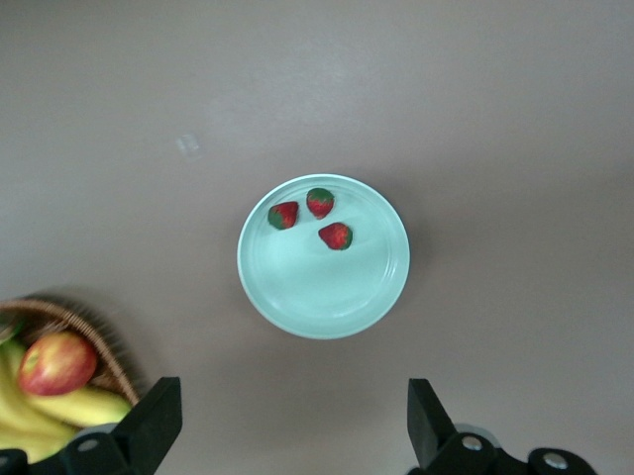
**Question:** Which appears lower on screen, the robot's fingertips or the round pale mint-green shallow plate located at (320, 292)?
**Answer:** The robot's fingertips.

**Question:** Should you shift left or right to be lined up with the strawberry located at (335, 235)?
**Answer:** right

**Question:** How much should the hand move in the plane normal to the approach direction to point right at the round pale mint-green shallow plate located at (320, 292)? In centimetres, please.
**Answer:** right 1.0, down 2.7

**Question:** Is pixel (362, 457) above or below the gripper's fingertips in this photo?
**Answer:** Below.

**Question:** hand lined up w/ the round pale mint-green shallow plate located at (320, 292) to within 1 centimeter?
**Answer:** Nope.

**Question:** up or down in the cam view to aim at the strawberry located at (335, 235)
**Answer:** up

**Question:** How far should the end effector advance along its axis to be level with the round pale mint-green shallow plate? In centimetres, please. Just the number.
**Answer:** 30.8

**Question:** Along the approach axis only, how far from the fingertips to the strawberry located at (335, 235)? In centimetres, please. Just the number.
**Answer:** 27.0

